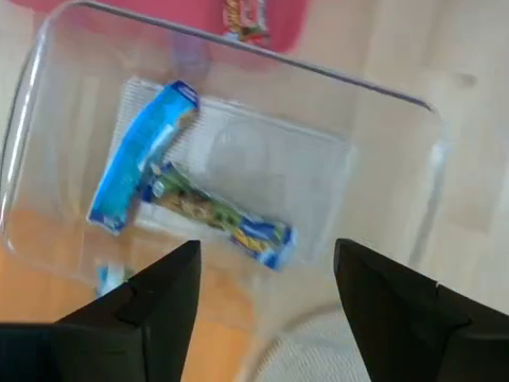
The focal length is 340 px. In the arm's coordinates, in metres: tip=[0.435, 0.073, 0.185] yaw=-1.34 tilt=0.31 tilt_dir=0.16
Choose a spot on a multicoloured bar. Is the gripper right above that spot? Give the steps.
Multicoloured bar: pixel (217, 212)
Going straight down, the gripper lands at: (234, 209)
Error right in the image: about -0.014 m
Error up in the image: about -0.002 m
Image right, in the arm's axes = (cos(yaw), sin(yaw)) = (cos(-1.34), sin(-1.34)) = (0.229, -0.973)
Image up, in the arm's axes = (-sin(yaw), cos(yaw)) = (0.973, 0.229)
Move = error right * image right + error up * image up = -0.014 * (0.229, -0.973) + (-0.002) * (0.973, 0.229) = (-0.005, 0.013) m
New position = tip + move = (0.435, 0.073) + (-0.005, 0.013) = (0.430, 0.086) m
Length of the move = sqrt((-0.005)^2 + 0.013^2) = 0.014 m
Lined up (within 0.02 m)? 0.014 < 0.02, so yes
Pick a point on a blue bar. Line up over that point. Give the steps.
Blue bar: pixel (141, 159)
Going straight down, the gripper lands at: (234, 209)
Error right in the image: about -0.073 m
Error up in the image: about 0.041 m
Image right, in the arm's axes = (cos(yaw), sin(yaw)) = (cos(-1.34), sin(-1.34)) = (0.229, -0.973)
Image up, in the arm's axes = (-sin(yaw), cos(yaw)) = (0.973, 0.229)
Move = error right * image right + error up * image up = -0.073 * (0.229, -0.973) + 0.041 * (0.973, 0.229) = (0.023, 0.080) m
New position = tip + move = (0.435, 0.073) + (0.023, 0.080) = (0.458, 0.153) m
Length of the move = sqrt(0.023^2 + 0.080^2) = 0.083 m
Lined up before the move (within 0.02 m)? 0.083 >= 0.02, so no
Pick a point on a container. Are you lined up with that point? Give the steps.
Container: pixel (392, 98)
Going straight down, the gripper lands at: (234, 209)
Error right in the image: about 0.140 m
Error up in the image: about 0.096 m
Image right, in the arm's axes = (cos(yaw), sin(yaw)) = (cos(-1.34), sin(-1.34)) = (0.229, -0.973)
Image up, in the arm's axes = (-sin(yaw), cos(yaw)) = (0.973, 0.229)
Move = error right * image right + error up * image up = 0.140 * (0.229, -0.973) + 0.096 * (0.973, 0.229) = (0.125, -0.114) m
New position = tip + move = (0.435, 0.073) + (0.125, -0.114) = (0.560, -0.041) m
Length of the move = sqrt(0.125^2 + (-0.114)^2) = 0.169 m
Lined up (within 0.02 m)? 0.169 >= 0.02, so no
